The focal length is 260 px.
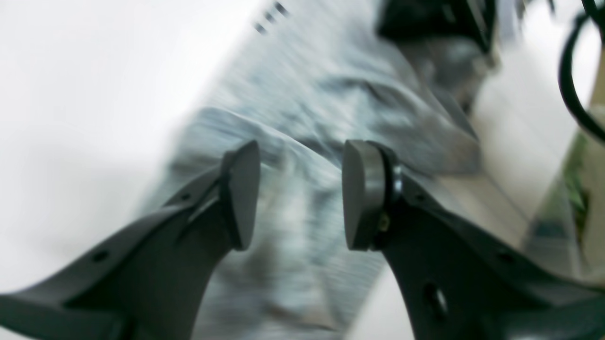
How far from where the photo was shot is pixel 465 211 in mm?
257

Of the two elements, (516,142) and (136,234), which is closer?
(136,234)

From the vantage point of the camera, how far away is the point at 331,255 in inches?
9.49

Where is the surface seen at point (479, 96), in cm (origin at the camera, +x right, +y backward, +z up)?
(17.3, -25.7, 7.7)

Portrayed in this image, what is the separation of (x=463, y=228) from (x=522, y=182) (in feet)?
0.858

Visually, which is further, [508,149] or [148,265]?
[508,149]

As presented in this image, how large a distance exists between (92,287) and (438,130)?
0.263m

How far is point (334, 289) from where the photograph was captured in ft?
0.792

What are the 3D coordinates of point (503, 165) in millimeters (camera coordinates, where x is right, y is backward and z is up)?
(196, -256, 7)

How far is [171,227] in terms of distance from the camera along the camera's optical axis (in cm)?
6.8

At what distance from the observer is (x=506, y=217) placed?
25.6 cm

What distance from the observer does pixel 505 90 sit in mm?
256

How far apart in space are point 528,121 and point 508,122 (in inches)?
0.83

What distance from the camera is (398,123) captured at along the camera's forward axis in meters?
0.241

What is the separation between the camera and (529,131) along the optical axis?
0.256 meters

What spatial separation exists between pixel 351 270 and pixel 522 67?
0.267m

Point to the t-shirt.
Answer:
[307,95]
